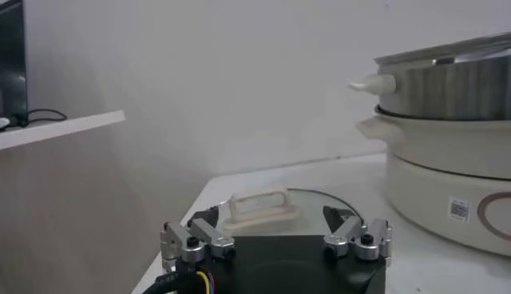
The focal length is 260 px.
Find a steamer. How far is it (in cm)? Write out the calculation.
Pixel: (447, 160)
Endpoints: (429, 47), (429, 231)
Size in the image = 231 - 47 = 184 px
Actual size ≈ 21.1 cm
Distance from the camera = focal length * actual size / size in the image = 260 * 21.1 / 184 = 29.8 cm
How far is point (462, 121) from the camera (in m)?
0.249
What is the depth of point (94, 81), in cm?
64.3
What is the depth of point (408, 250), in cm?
30.4
